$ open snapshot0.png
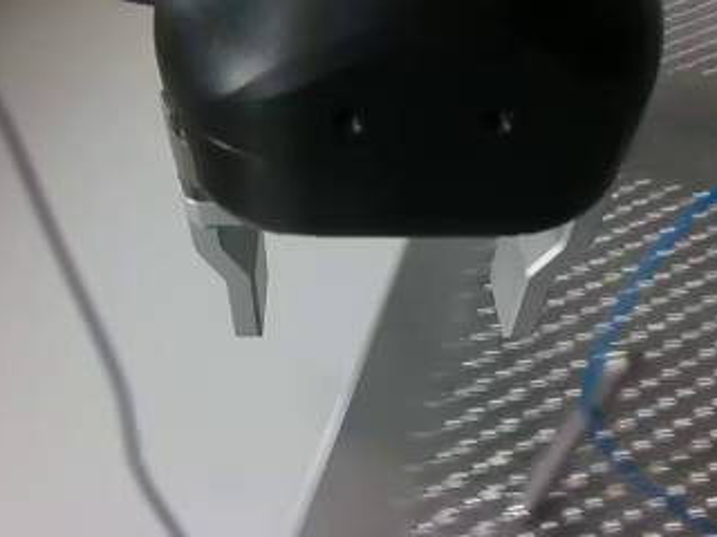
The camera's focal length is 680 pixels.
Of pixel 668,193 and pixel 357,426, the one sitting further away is pixel 668,193.
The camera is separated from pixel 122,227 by 48.0cm.
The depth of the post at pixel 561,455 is 29.6cm.
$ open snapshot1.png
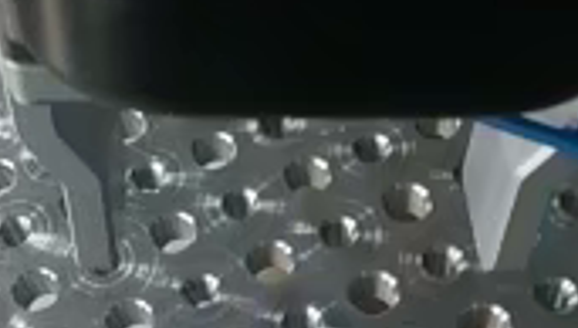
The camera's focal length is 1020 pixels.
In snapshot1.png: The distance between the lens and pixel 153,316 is 18.8cm.
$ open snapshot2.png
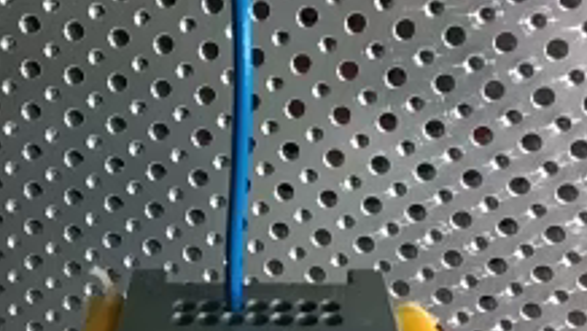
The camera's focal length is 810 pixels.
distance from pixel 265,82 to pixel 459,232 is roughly 11.1cm
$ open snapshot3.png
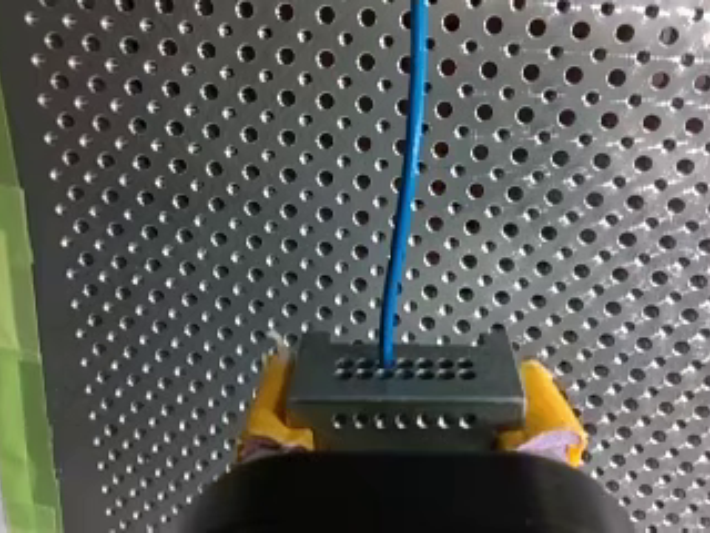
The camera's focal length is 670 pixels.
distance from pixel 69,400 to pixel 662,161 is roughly 38.2cm
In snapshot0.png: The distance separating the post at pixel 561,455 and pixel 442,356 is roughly 12.6cm.
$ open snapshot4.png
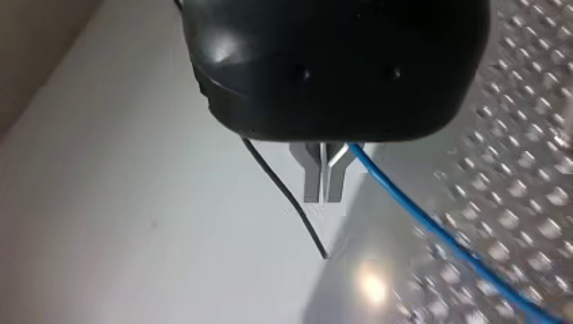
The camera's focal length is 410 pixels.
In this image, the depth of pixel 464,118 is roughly 27.2cm.
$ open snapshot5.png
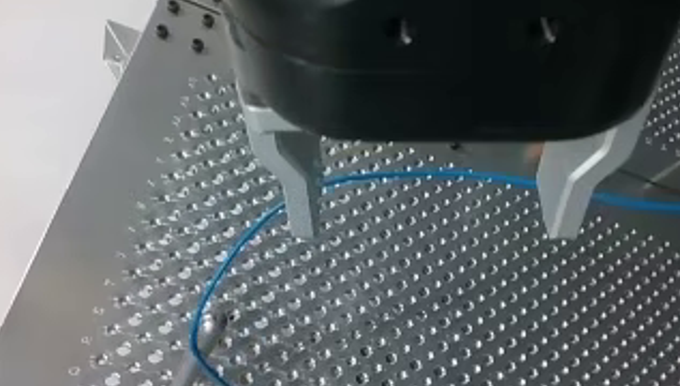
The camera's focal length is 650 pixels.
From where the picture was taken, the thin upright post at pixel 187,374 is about 36.0cm away.
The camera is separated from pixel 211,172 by 50.7cm.
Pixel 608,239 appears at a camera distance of 60.7cm.
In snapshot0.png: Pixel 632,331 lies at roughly 42.4cm from the camera.
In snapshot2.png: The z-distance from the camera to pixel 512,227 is 37.0cm.
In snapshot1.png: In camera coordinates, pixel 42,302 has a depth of 19.1cm.
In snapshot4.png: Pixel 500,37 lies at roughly 29.2cm from the camera.
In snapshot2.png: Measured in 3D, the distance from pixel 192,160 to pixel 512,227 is 14.8cm.
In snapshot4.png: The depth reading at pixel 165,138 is 39.4cm.
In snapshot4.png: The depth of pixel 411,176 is 26.8cm.
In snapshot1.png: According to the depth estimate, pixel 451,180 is 19.9cm from the camera.
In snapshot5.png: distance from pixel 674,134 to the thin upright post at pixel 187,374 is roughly 60.2cm
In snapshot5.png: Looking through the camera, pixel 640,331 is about 56.8cm away.
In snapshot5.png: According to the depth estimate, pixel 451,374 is 49.2cm from the camera.
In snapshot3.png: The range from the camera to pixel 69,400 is 44.3cm.
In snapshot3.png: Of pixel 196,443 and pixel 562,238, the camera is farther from pixel 196,443.
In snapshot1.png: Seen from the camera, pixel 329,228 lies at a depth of 19.6cm.
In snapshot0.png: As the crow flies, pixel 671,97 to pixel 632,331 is 22.7cm.
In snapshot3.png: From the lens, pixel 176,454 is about 44.5cm away.
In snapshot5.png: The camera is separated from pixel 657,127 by 70.8cm.
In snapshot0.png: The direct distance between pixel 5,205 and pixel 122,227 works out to 9.5cm.
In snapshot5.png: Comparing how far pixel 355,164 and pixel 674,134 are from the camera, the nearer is pixel 355,164.
